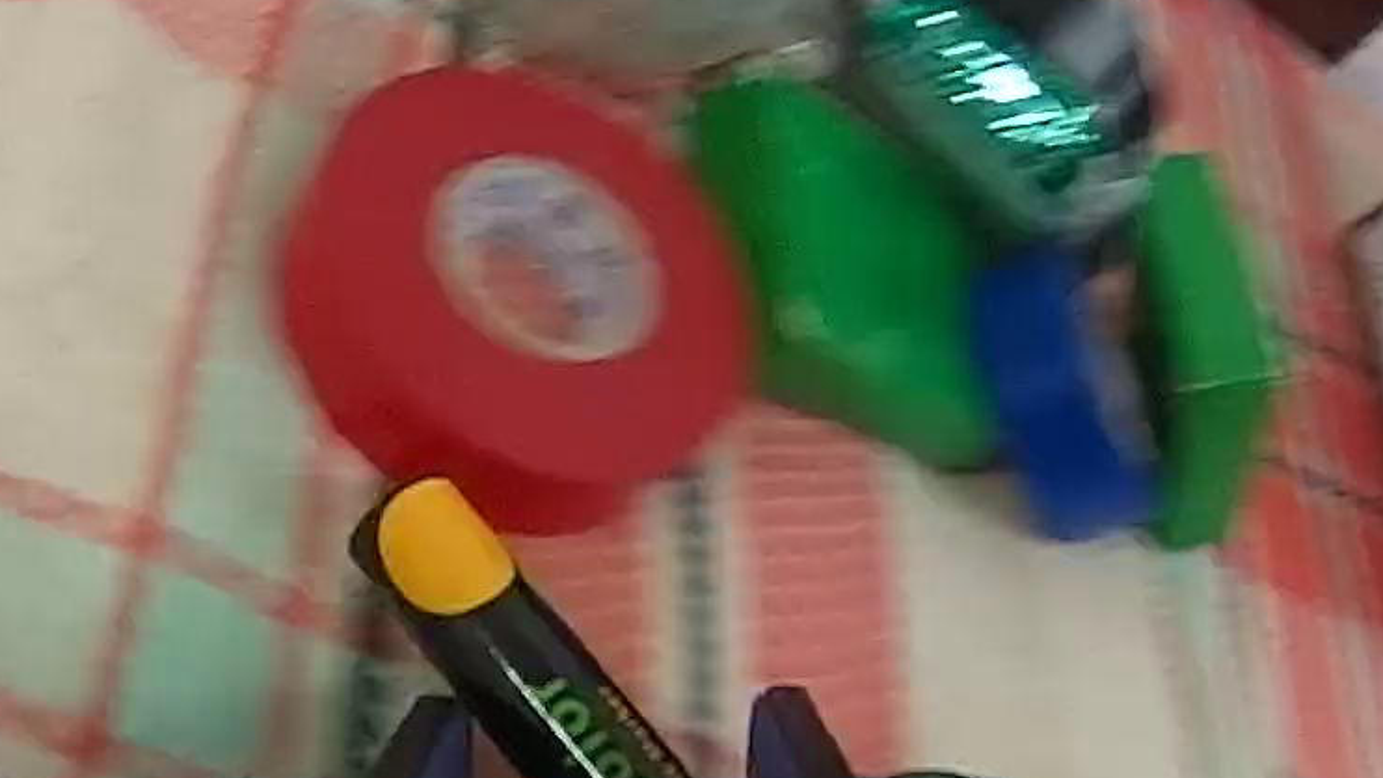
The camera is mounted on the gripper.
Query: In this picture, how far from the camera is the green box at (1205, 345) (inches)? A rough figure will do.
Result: 10 in
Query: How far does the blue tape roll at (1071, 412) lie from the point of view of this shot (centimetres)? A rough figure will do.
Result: 24 cm
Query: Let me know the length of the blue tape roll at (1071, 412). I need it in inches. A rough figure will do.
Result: 2 in
